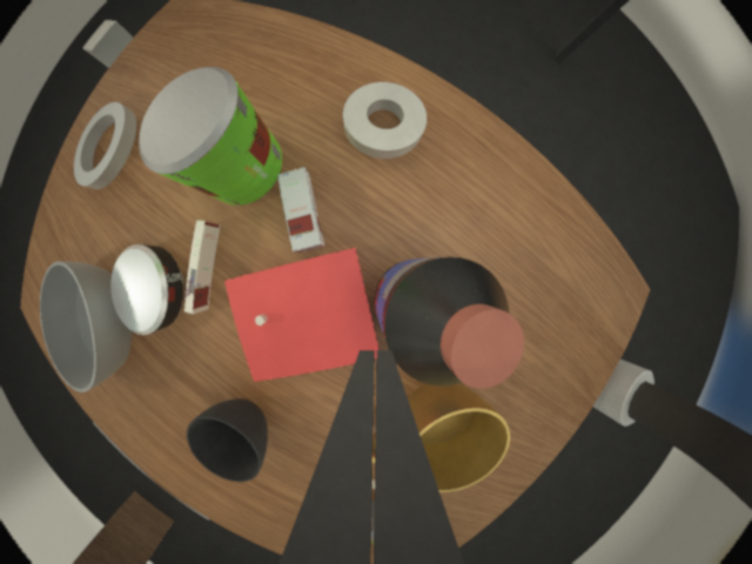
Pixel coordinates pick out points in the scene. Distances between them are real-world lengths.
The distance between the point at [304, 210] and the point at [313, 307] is 7.5 cm.
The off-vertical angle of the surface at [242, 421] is 4°.
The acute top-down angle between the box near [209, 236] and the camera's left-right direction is 79°.
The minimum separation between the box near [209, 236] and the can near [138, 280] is 1.9 cm.
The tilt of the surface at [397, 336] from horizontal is 54°.
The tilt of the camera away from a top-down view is 5°.
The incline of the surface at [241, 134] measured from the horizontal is 90°.
